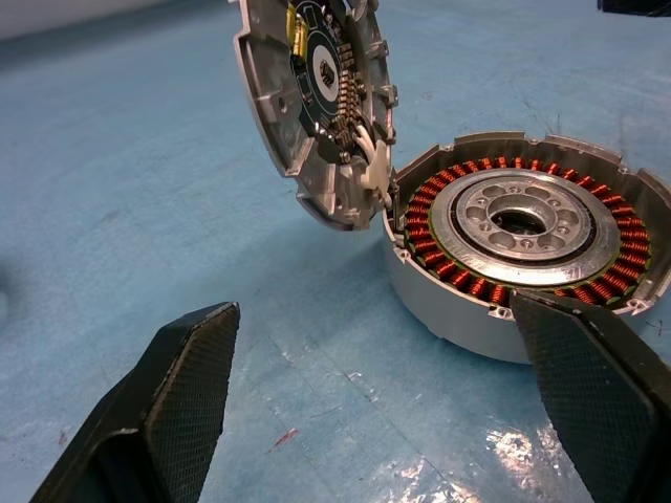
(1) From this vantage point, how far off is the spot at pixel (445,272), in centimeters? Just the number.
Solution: 13
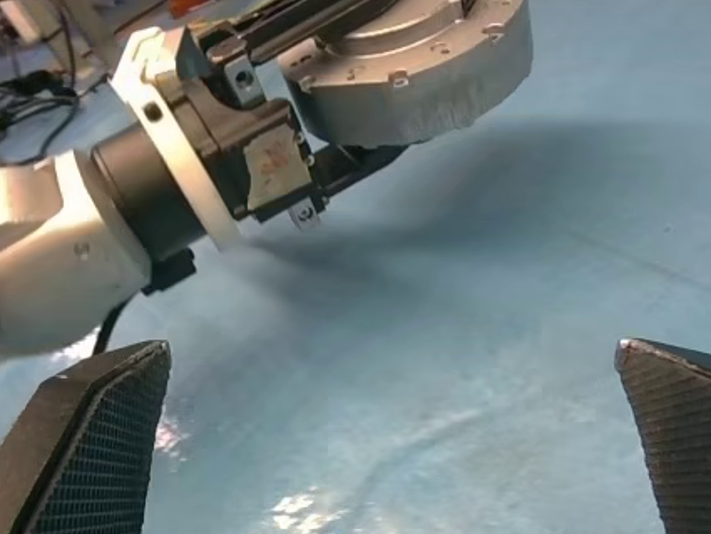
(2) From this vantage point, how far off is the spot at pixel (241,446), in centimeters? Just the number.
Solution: 23
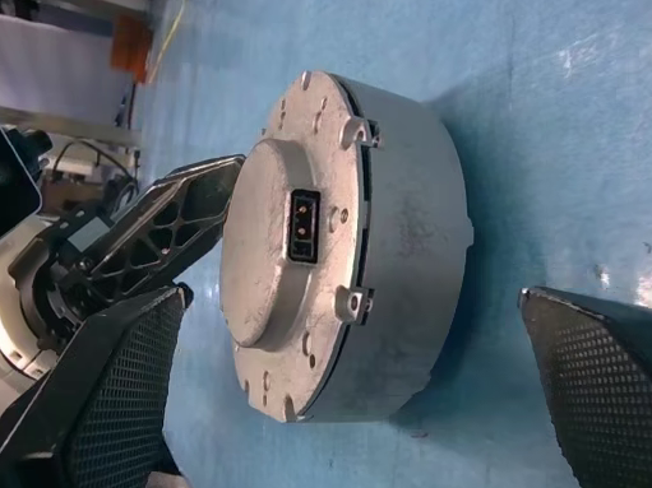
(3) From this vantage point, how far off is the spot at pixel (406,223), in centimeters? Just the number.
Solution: 11
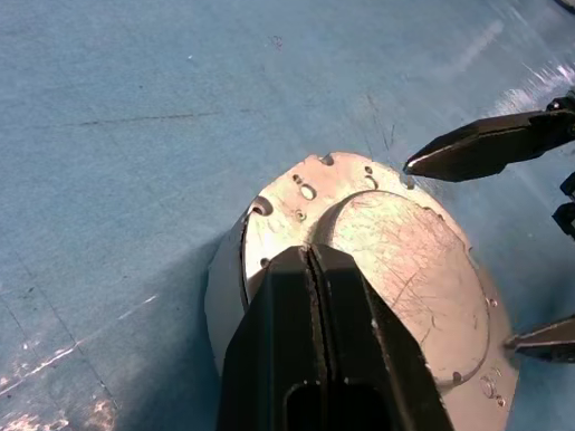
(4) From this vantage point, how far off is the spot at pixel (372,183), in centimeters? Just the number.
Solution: 13
